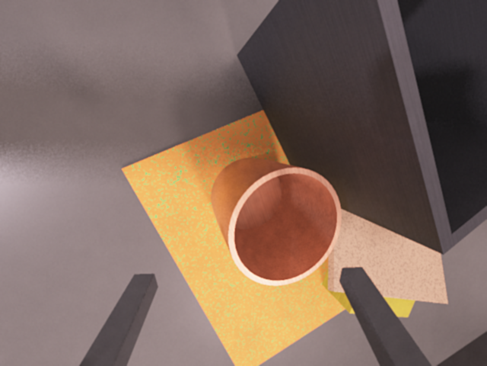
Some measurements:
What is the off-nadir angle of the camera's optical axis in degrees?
21 deg.
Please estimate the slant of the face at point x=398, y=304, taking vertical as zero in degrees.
90 deg.
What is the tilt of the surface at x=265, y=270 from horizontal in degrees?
90 deg.
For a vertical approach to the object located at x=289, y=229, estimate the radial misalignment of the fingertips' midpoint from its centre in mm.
38mm.
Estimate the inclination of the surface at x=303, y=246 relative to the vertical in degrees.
0 deg.
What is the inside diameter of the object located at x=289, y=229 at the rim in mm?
74mm.
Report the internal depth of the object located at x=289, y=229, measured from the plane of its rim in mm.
82mm.
